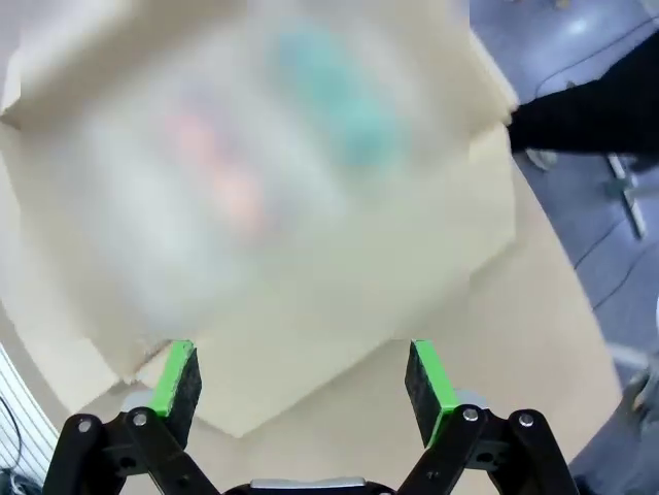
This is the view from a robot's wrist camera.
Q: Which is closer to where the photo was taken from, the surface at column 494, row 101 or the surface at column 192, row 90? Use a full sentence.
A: Of the surface at column 494, row 101 and the surface at column 192, row 90, the camera is closer to the surface at column 494, row 101.
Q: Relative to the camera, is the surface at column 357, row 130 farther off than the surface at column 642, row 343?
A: Nope.
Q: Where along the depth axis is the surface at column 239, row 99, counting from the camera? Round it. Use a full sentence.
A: The distance from the camera to the surface at column 239, row 99 comes out to 33 centimetres.
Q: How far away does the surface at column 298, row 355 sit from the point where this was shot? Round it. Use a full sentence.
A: The z-distance from the camera to the surface at column 298, row 355 is 29 centimetres.
